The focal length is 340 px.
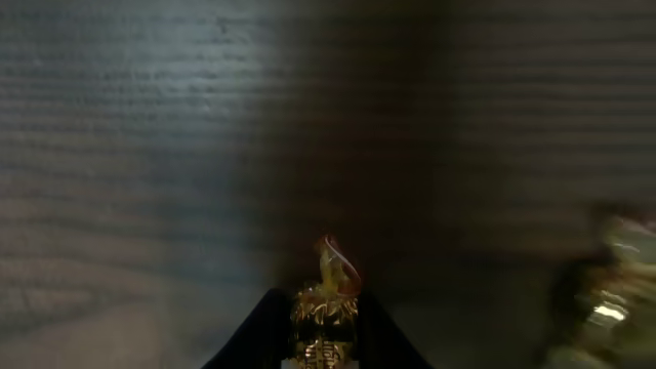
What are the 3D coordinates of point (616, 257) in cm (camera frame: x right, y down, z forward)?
(7.8, 1.9, 9.0)

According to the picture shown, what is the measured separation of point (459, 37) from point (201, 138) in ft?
0.226

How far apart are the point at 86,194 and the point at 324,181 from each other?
6.6 cm

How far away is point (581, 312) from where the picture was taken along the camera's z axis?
0.092m

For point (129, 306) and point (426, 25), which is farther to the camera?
point (129, 306)

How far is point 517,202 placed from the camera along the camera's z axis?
89 millimetres

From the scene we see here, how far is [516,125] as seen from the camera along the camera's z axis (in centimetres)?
8.5

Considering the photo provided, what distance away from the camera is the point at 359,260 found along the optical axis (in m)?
0.094

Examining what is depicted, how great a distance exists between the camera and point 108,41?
3.19 inches

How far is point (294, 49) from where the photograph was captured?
0.267 feet

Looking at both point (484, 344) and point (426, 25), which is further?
point (484, 344)

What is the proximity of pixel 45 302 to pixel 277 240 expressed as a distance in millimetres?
75

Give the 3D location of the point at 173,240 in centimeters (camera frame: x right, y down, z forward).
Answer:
(-4.3, 1.5, 9.5)

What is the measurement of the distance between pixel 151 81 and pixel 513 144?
0.093m

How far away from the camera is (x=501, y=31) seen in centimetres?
8.0

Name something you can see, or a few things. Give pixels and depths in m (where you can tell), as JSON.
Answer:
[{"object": "gold candy", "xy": [326, 279]}, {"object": "table", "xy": [155, 123], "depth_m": 0.087}]

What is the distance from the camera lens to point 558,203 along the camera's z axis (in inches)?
3.50
